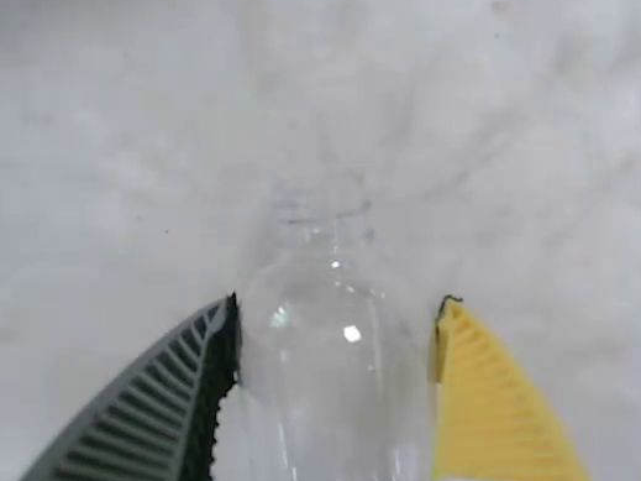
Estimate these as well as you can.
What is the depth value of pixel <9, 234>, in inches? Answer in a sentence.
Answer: Looking through the camera, pixel <9, 234> is about 5.5 inches away.
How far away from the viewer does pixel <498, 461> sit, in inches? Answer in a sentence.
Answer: Pixel <498, 461> is at a depth of 3.4 inches.
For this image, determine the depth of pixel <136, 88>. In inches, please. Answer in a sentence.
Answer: Relative to the camera, pixel <136, 88> sits at a depth of 5.1 inches.
